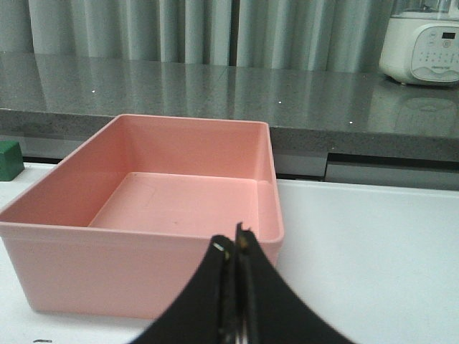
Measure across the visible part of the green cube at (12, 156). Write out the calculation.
Actual size ≈ 6.3 cm
Edge pixels: (12, 140), (12, 179)
Apparent size = 179 − 140 = 39 px
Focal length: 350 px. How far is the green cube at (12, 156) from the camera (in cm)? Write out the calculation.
Distance = focal length × actual size ÷ apparent size = 350 × 6.3 ÷ 39 = 56.5 cm
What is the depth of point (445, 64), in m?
0.87
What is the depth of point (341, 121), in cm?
61.5
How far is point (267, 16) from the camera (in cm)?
111.8
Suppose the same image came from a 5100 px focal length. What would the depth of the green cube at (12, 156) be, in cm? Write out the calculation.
Distance = focal length × actual size ÷ apparent size = 5100 × 6.3 ÷ 39 = 823.8 cm
